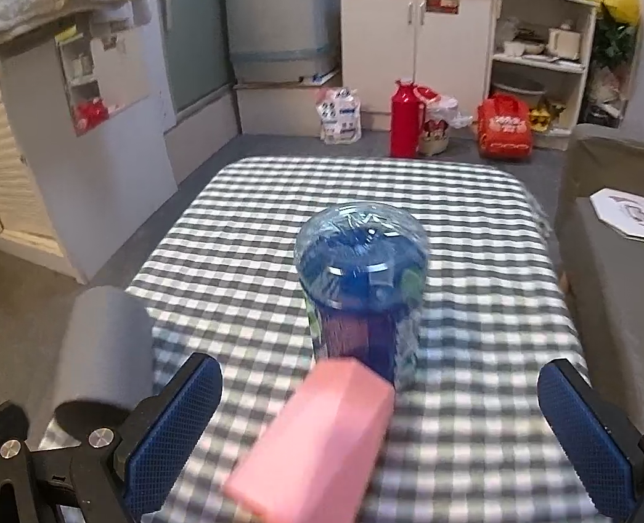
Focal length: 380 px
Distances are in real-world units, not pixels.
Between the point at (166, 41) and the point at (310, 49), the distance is 0.67 m.
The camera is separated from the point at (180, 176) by 1.62 m.
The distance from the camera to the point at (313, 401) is 0.18 m.
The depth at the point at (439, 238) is 0.35 m.
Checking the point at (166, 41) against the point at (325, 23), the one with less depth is the point at (166, 41).
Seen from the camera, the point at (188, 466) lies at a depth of 0.21 m.
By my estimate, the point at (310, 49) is 1.59 m from the camera.
